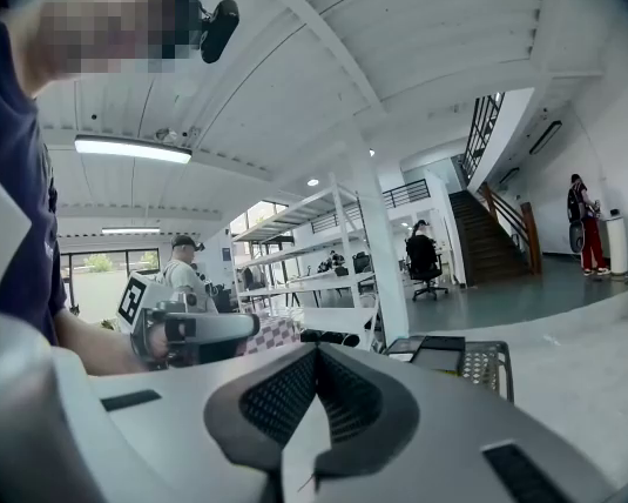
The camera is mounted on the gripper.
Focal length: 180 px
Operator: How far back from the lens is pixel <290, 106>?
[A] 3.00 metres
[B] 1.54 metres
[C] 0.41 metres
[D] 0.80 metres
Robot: B
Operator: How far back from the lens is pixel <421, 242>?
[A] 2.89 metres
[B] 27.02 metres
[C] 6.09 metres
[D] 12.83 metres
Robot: A
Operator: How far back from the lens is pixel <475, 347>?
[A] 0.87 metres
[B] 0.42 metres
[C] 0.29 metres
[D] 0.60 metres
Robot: D
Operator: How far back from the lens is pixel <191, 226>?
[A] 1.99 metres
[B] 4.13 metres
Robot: B
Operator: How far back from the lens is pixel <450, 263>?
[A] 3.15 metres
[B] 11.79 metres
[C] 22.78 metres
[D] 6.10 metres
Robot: A
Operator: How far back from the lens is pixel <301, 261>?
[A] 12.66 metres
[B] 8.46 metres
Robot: B
